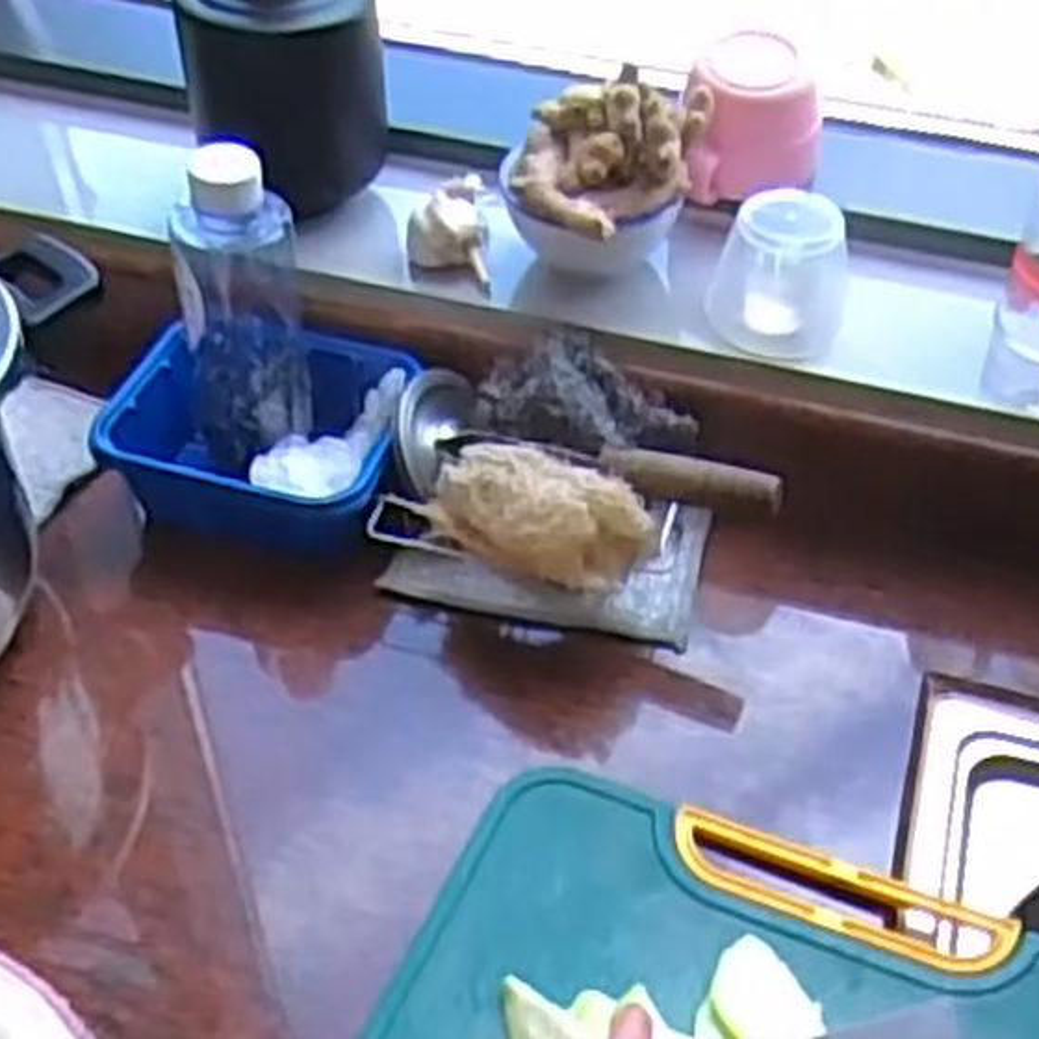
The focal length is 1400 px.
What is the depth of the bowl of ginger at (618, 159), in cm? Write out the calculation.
Endpoints: (630, 66), (565, 271)
Physical size ≈ 10.8 cm
Apparent size = √((630 - 565)² + (271 - 66)²) = 215 px
Depth = focal length × physical size / apparent size = 1400 × 10.8 / 215 = 70.3 cm
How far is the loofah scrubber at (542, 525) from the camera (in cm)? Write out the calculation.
Endpoints: (438, 472), (654, 549)
Physical size ≈ 10.6 cm
Apparent size = √((654 - 438)² + (549 - 472)²) = 229 px
Depth = focal length × physical size / apparent size = 1400 × 10.6 / 229 = 64.8 cm
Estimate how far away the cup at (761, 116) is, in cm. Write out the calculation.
Endpoints: (745, 29), (745, 199)
Physical size ≈ 9.2 cm
Apparent size = 199 - 29 = 170 px
Depth = focal length × physical size / apparent size = 1400 × 9.2 / 170 = 75.8 cm
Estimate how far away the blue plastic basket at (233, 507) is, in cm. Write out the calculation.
Endpoints: (104, 402), (388, 464)
Physical size ≈ 15.1 cm
Apparent size = √((388 - 104)² + (464 - 402)²) = 291 px
Depth = focal length × physical size / apparent size = 1400 × 15.1 / 291 = 72.6 cm
